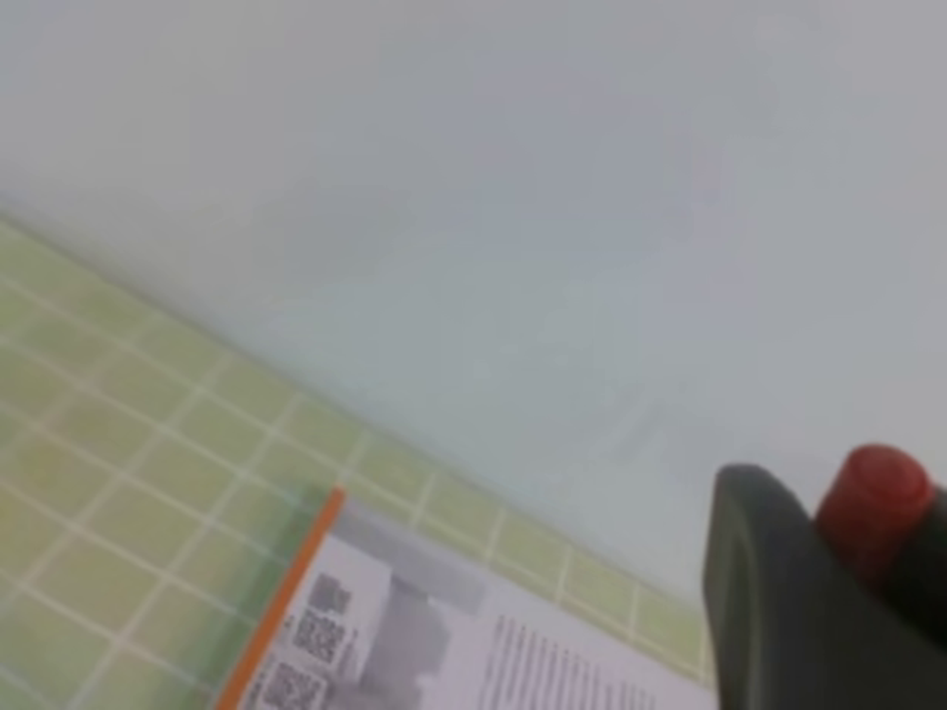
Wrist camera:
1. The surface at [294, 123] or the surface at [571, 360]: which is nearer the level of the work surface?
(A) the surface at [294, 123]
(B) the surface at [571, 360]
(B)
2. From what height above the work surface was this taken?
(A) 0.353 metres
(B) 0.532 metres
(A)
